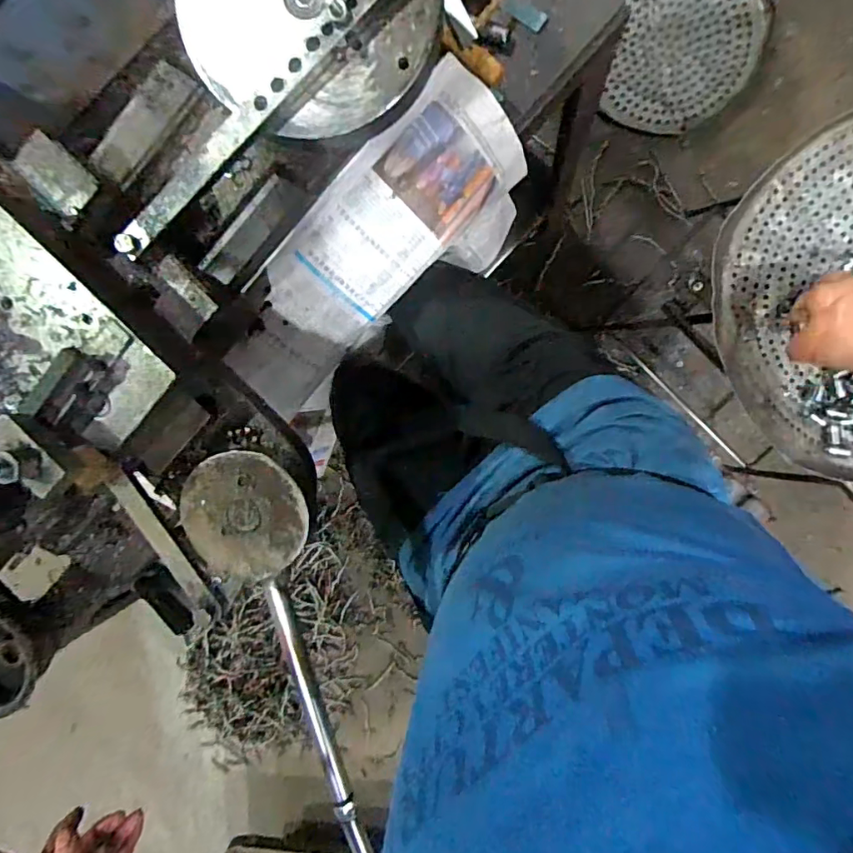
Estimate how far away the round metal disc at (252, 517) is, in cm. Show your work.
Opposite edges: (243, 450), (243, 583)
Real size ≈ 10.0 cm
Size in pixels = 583 - 450 = 133 px
Focal length ≈ 510 px
Distance from the camera = focal length * real size / size in pixels = 510 * 10.0 / 133 = 38.3 cm
